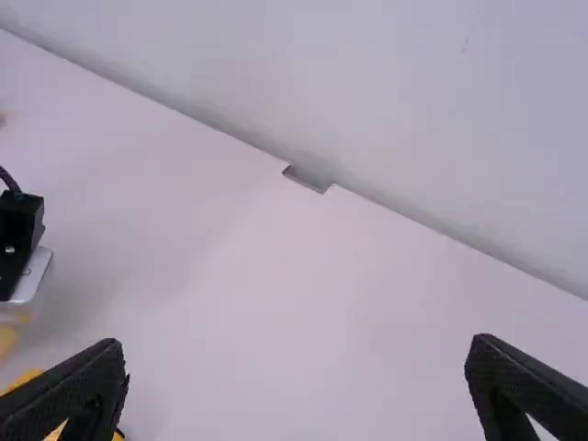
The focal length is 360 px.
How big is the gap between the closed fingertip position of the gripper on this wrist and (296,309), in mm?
251

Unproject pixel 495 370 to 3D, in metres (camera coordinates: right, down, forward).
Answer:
(0.046, 0.033, 0.081)

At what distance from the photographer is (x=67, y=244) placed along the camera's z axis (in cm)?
35.1

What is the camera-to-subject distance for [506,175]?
1.289ft

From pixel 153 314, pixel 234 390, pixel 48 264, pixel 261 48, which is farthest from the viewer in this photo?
pixel 261 48

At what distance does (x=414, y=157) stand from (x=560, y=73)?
0.518ft

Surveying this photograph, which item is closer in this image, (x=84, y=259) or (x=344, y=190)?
(x=84, y=259)

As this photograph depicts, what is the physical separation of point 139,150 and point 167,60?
16.5cm

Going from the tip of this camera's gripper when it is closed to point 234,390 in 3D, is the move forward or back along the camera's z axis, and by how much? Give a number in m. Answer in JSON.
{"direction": "forward", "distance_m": 0.186}

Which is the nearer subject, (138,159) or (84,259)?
(84,259)

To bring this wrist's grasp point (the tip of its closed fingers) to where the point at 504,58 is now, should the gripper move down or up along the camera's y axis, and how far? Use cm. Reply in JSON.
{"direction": "up", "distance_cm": 19.1}

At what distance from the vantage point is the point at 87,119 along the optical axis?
0.503 m

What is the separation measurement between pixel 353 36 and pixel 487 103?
0.158 metres

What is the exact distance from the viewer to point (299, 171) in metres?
0.507

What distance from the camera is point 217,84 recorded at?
52.0 cm

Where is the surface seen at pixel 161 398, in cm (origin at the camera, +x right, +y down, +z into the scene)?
(-10.1, 13.0, 26.9)

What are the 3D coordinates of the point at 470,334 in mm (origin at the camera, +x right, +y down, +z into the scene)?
(173, 108, 352)

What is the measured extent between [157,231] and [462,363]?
12.87 inches

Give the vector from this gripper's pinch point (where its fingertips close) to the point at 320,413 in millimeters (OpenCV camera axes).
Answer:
(19, 112, 184)

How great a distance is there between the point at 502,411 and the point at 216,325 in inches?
10.51

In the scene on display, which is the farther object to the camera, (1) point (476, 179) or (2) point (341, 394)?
(1) point (476, 179)

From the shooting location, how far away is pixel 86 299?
314 mm

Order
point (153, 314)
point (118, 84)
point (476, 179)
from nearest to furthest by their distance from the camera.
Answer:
1. point (153, 314)
2. point (476, 179)
3. point (118, 84)

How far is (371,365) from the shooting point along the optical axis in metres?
0.314

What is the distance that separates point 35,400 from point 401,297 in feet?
1.138

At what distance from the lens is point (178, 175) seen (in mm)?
449

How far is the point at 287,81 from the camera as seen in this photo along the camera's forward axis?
0.462 metres
